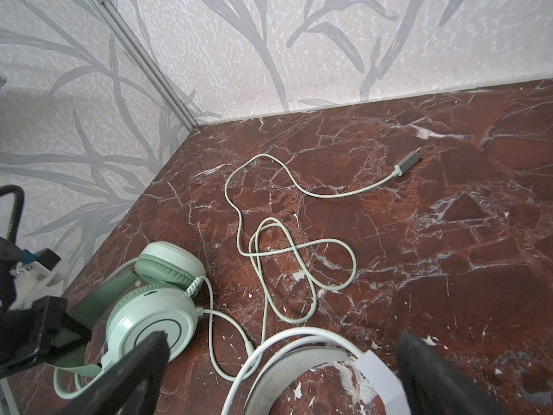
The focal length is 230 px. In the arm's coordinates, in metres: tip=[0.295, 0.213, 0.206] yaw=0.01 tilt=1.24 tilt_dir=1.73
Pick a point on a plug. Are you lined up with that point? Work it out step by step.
Plug: pixel (410, 159)
Going straight down, the gripper lands at: (358, 396)
Error right in the image ≈ 0.142 m
Error up in the image ≈ 0.258 m
Image right, in the arm's axes = (cos(yaw), sin(yaw)) = (cos(0.01), sin(0.01)) = (1.000, 0.010)
Image up, in the arm's axes = (-sin(yaw), cos(yaw)) = (-0.010, 1.000)
Move = error right · image right + error up · image up = 0.142 · (1.000, 0.010) + 0.258 · (-0.010, 1.000) = (0.139, 0.259) m
Goal = tip + move = (0.295, 0.213) + (0.139, 0.259) = (0.434, 0.472) m
Distance to move = √(0.139² + 0.259²) = 0.294 m
Lined up (within 0.02 m)? 0.294 ≥ 0.02, so no
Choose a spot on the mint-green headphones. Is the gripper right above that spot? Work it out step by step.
Mint-green headphones: pixel (157, 307)
Going straight down, the gripper lands at: (358, 396)
Error right in the image ≈ -0.195 m
Error up in the image ≈ 0.079 m
Image right, in the arm's axes = (cos(yaw), sin(yaw)) = (cos(0.01), sin(0.01)) = (1.000, 0.010)
Image up, in the arm's axes = (-sin(yaw), cos(yaw)) = (-0.010, 1.000)
Move = error right · image right + error up · image up = -0.195 · (1.000, 0.010) + 0.079 · (-0.010, 1.000) = (-0.196, 0.077) m
Goal = tip + move = (0.295, 0.213) + (-0.196, 0.077) = (0.099, 0.290) m
Distance to move = √((-0.196)² + 0.077²) = 0.211 m
Lined up (within 0.02 m)? 0.211 ≥ 0.02, so no
